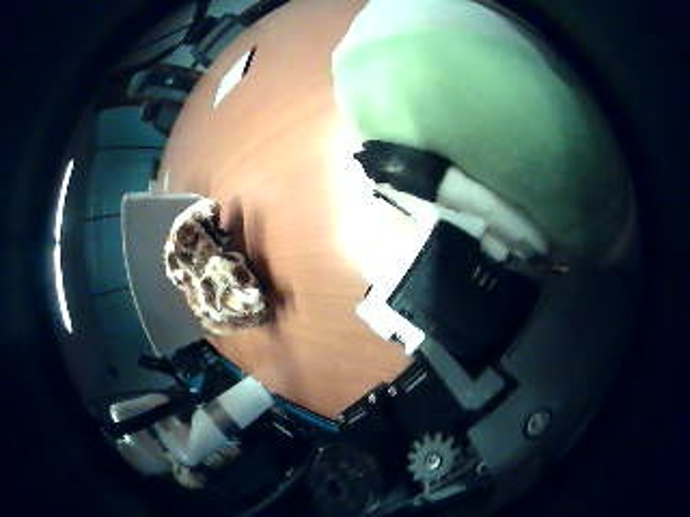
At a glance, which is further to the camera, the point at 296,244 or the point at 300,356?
the point at 300,356

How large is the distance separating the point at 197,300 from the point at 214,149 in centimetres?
26.0

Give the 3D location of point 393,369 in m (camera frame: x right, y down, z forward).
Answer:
(0.048, 0.109, 0.129)

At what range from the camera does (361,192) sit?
11.9 centimetres

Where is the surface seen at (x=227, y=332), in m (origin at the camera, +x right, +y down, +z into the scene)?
(-0.124, 0.085, 0.139)

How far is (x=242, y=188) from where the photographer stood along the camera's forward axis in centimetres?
17.7

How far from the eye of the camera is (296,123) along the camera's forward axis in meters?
0.132

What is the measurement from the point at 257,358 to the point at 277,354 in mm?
73

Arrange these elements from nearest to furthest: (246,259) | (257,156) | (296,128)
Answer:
(296,128) → (257,156) → (246,259)

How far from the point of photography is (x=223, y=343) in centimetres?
29.8

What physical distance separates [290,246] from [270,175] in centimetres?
8.1

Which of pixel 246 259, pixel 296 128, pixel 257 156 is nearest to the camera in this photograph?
pixel 296 128

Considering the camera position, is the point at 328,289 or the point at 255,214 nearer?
the point at 328,289

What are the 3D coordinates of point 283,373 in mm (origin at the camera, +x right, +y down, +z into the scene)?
(-91, 184, 203)

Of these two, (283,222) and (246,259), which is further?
(246,259)

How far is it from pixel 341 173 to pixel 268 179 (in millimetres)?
88

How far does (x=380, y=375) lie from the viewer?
0.135 metres

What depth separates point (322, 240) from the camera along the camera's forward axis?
0.455 ft

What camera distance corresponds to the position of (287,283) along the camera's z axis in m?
0.164

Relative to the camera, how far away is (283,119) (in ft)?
0.452

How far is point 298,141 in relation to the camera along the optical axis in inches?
5.28

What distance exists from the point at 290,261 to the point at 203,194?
25.4cm

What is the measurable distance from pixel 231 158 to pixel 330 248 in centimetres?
20.7
